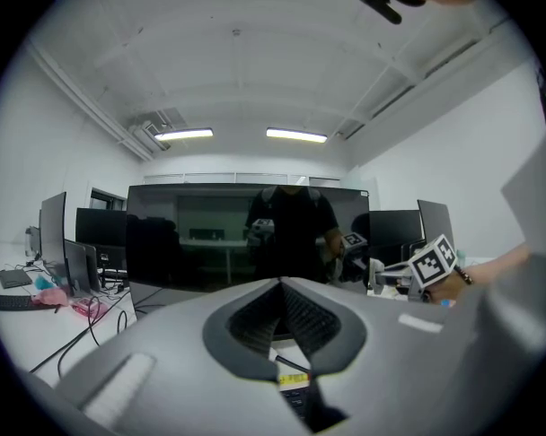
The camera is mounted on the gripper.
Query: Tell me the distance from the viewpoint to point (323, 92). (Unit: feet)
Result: 6.3
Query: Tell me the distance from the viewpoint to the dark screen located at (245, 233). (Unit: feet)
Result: 0.9
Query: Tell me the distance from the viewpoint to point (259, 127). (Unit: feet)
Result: 9.6
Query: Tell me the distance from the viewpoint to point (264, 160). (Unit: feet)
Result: 9.5
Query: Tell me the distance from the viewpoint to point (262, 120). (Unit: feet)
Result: 9.1
